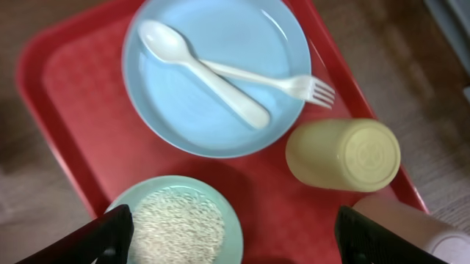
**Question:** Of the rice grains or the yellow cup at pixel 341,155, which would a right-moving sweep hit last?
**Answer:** the yellow cup

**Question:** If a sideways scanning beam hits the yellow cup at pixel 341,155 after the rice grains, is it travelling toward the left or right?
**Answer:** right

